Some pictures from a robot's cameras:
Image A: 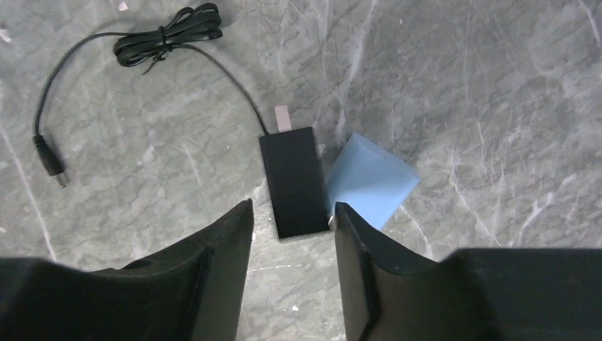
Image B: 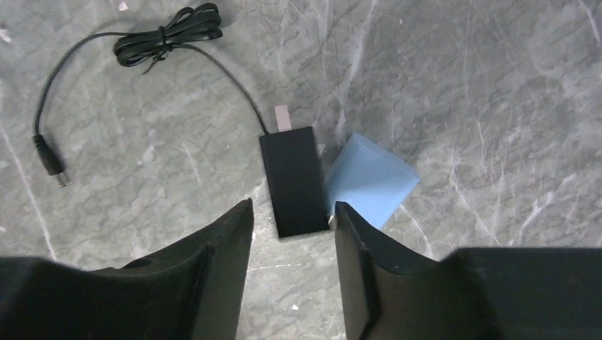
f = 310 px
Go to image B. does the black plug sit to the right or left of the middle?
Left
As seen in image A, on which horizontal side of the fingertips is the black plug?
Left
